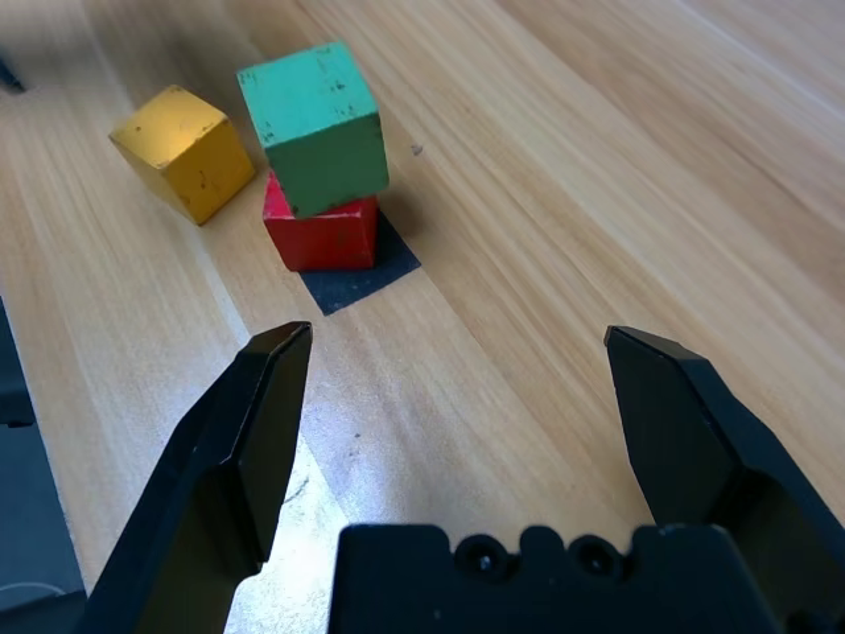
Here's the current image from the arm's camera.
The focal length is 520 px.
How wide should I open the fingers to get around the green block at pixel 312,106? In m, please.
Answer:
0.041 meters.
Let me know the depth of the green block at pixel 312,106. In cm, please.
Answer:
18.0 centimeters.
